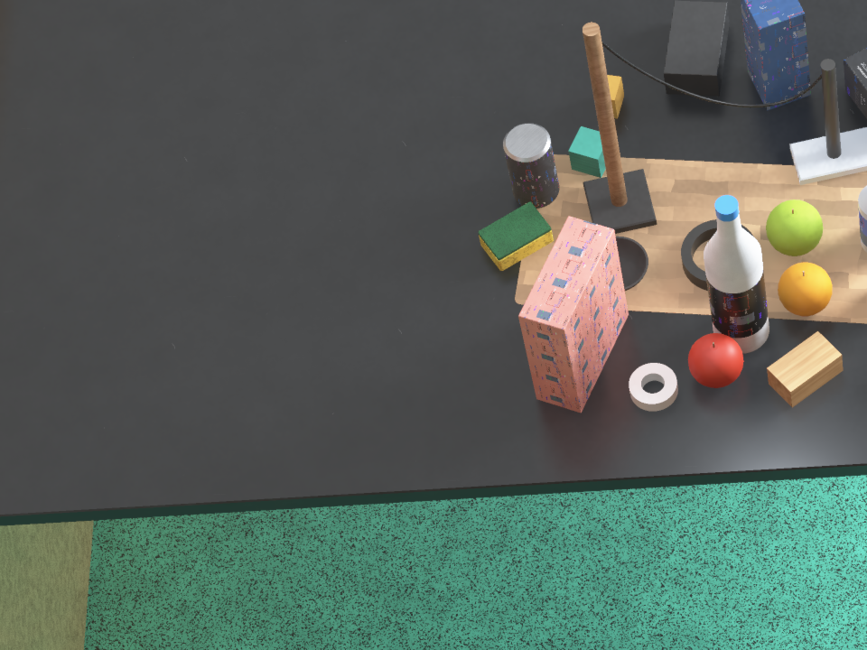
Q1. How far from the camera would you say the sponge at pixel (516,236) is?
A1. approx. 15.3 ft

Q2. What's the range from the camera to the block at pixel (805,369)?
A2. approx. 14.7 ft

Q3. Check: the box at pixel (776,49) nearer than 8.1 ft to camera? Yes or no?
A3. no

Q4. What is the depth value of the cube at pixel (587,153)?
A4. approx. 15.5 ft

